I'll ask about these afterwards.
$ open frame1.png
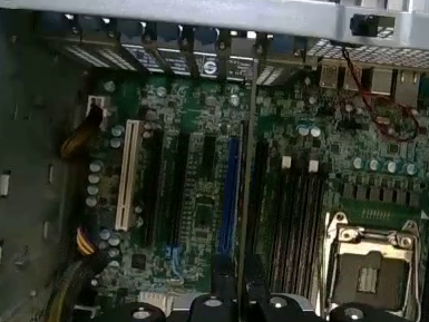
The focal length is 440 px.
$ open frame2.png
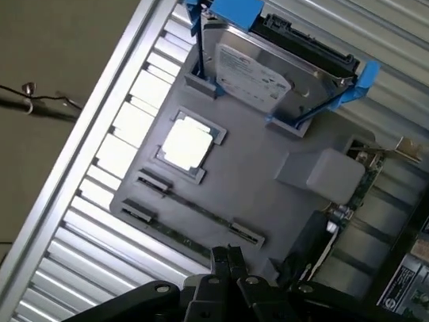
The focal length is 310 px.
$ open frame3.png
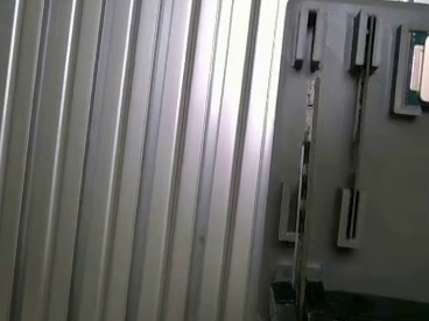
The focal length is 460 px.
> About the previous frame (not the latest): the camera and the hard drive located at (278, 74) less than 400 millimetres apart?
Yes.
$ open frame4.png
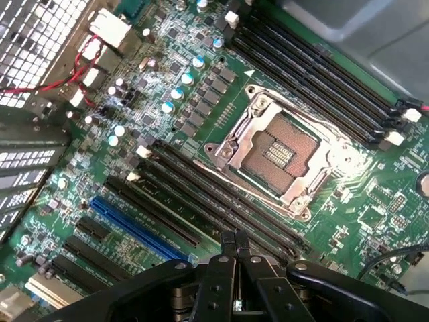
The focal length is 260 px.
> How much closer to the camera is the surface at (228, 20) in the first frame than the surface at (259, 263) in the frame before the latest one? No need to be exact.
109 millimetres.
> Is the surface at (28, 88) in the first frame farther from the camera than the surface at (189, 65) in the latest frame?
Yes.
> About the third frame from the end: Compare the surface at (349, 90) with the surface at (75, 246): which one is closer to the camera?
The surface at (349, 90).
